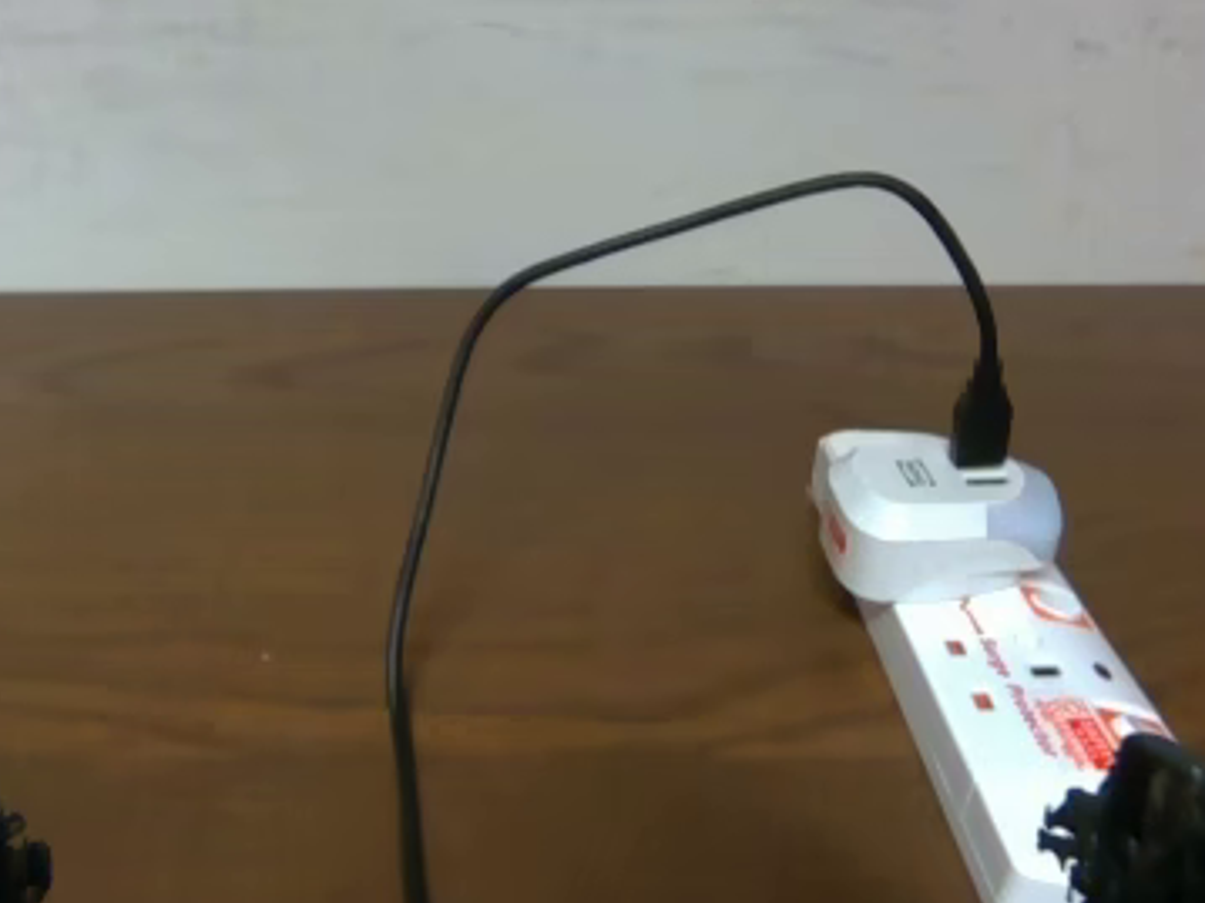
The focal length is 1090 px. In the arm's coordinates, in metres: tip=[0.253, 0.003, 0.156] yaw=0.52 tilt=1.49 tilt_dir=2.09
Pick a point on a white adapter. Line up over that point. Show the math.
White adapter: at (1025, 706)
Spot straight below the gripper: below the picture
Offset right in the picture ≈ 0.134 m
Offset up in the picture ≈ 0.164 m
Picture right, in the arm's axes = (cos(yaw), sin(yaw)) = (cos(0.52), sin(0.52)) = (0.868, 0.497)
Picture up, in the arm's axes = (-sin(yaw), cos(yaw)) = (-0.497, 0.868)
Move = offset right × picture right + offset up × picture up = 0.134 × (0.868, 0.497) + 0.164 × (-0.497, 0.868) = (0.035, 0.209) m
Target = tip + move = (0.253, 0.003) + (0.035, 0.209) = (0.288, 0.212) m
Length of the move = √(0.035² + 0.209²) = 0.212 m
Lined up already (within 0.02 m)? 0.212 ≥ 0.02, so no
